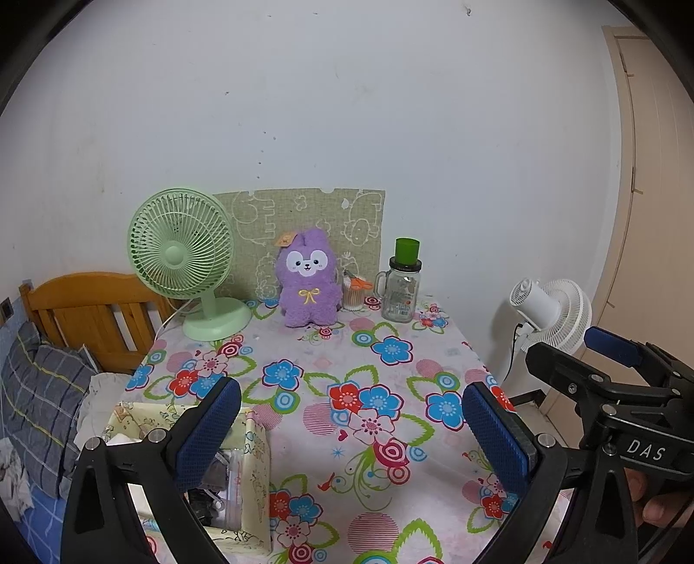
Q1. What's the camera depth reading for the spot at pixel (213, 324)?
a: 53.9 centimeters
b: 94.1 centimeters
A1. a

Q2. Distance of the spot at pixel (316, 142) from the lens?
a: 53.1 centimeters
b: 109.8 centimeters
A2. a

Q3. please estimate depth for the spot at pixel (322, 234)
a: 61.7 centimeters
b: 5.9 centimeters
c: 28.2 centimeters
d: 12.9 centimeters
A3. a

